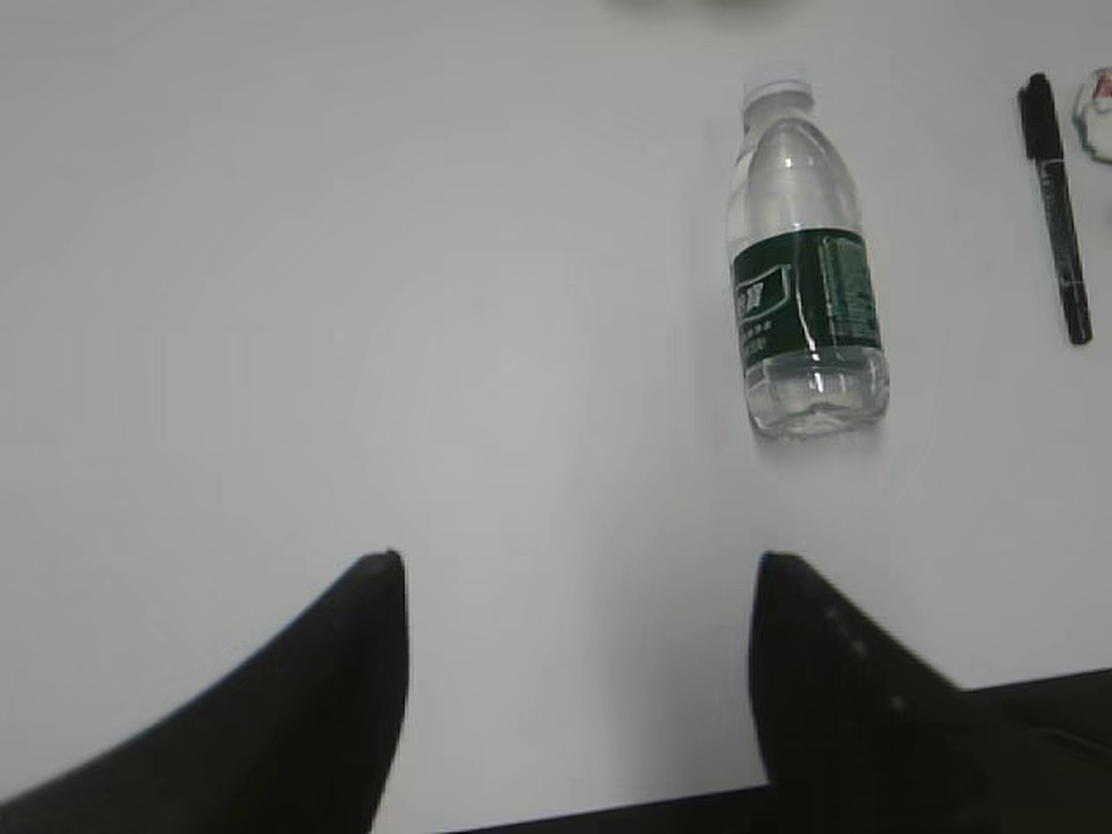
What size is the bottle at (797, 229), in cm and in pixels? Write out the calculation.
Real span ≈ 17.5 cm
Edge pixels: (777, 69), (823, 432)
Apparent span = √((823 - 777)² + (432 - 69)²) = 366 px
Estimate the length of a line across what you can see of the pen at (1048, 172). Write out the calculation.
Real span ≈ 14.0 cm
Edge pixels: (1032, 75), (1076, 342)
Apparent span = √((1076 - 1032)² + (342 - 75)²) = 271 px
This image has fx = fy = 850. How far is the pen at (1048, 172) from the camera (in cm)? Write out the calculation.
Distance from the camera = focal length × real span / apparent span = 850 × 14.0 / 271 = 43.9 cm
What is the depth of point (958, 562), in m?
0.384
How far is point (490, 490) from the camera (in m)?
0.410
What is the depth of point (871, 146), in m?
0.442
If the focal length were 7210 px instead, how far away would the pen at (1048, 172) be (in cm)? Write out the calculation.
Distance from the camera = focal length × real span / apparent span = 7210 × 14.0 / 271 = 372.5 cm
